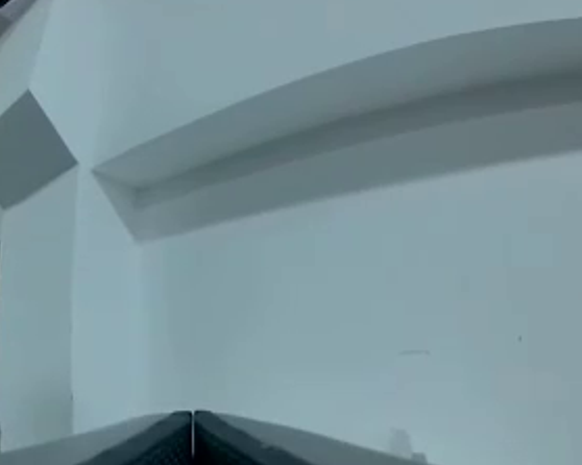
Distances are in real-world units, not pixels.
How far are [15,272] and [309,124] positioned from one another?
769mm

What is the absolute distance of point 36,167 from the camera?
58.9cm

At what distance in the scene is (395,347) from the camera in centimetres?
51.2

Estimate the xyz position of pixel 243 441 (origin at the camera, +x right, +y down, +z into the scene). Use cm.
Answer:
(-1.0, 5.7, 7.6)

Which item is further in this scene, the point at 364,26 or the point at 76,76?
the point at 76,76

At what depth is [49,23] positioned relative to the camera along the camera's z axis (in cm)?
55.3

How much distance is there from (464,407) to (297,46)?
2.088 ft

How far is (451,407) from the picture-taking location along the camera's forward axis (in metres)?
0.463

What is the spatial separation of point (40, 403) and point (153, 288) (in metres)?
0.364

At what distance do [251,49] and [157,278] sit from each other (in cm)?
51.7

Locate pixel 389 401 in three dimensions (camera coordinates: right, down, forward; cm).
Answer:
(17.3, 27.0, 49.1)

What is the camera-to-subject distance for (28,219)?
1.987 ft

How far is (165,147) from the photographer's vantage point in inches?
23.40

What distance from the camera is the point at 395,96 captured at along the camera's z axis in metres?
0.575

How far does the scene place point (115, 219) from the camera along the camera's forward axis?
657 millimetres

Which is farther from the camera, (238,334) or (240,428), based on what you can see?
(238,334)

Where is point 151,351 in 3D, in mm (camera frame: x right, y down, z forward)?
(-306, 270, 628)

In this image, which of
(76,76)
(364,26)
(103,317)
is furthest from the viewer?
(76,76)

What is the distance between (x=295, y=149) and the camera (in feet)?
2.130

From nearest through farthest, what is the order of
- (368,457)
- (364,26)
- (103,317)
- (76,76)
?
1. (368,457)
2. (364,26)
3. (103,317)
4. (76,76)

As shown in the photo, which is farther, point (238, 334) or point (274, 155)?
point (274, 155)

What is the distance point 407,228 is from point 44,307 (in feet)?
2.385

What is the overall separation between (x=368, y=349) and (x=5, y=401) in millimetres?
840
